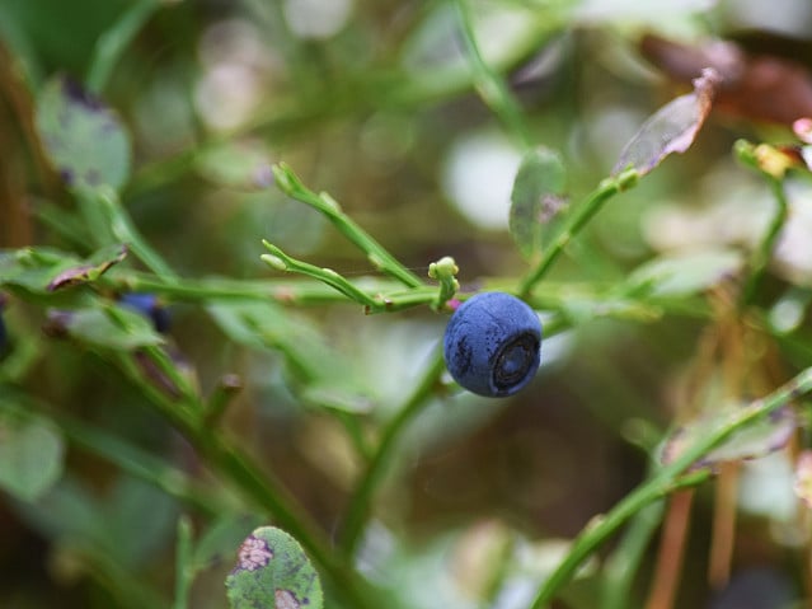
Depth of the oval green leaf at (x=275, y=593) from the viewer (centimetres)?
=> About 11.7 centimeters.
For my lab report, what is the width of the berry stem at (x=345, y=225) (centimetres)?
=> About 0.1 centimeters.
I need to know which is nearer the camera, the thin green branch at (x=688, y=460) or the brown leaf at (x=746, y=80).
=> The thin green branch.
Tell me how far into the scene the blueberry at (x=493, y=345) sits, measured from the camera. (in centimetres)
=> About 11.5 centimeters.
